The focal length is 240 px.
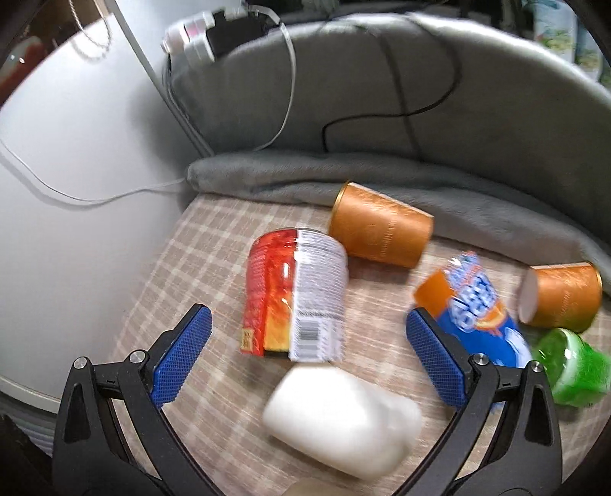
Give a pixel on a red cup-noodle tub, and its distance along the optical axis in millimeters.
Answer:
(297, 294), 151 millimeters

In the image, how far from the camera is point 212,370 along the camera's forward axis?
8.15 inches

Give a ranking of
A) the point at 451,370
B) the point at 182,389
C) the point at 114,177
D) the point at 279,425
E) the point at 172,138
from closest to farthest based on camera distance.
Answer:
the point at 451,370, the point at 279,425, the point at 182,389, the point at 114,177, the point at 172,138

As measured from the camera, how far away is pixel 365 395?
0.396ft

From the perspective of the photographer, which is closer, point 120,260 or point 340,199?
point 340,199

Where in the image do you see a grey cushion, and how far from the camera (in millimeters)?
[356,82], 178 millimeters

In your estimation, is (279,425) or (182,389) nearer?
(279,425)

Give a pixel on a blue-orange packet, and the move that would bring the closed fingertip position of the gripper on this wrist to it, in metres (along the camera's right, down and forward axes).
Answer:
(477, 309), offset (0.115, 0.010, -0.005)

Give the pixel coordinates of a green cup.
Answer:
(573, 366)

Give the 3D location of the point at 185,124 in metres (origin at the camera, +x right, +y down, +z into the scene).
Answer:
(-0.220, -0.211, 0.347)

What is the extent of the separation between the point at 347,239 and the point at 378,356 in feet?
0.352

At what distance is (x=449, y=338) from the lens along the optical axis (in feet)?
0.251

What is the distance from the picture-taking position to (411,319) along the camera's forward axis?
10.3 cm

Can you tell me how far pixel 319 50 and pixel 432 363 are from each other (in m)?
0.243

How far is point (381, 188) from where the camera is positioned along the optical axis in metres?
0.229

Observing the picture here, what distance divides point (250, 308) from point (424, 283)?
5.07 inches

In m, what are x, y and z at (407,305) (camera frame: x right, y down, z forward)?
(0.093, 0.059, 0.199)

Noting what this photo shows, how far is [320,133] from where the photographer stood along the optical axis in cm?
25.5

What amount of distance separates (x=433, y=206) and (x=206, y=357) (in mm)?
279

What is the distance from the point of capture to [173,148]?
36.5 centimetres

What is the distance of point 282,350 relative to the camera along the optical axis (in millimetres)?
135
